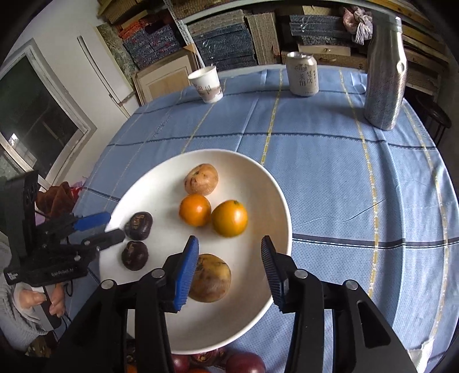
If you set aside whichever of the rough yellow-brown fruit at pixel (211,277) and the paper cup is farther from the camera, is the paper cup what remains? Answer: No
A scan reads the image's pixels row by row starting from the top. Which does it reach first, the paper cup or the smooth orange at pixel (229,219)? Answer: The paper cup
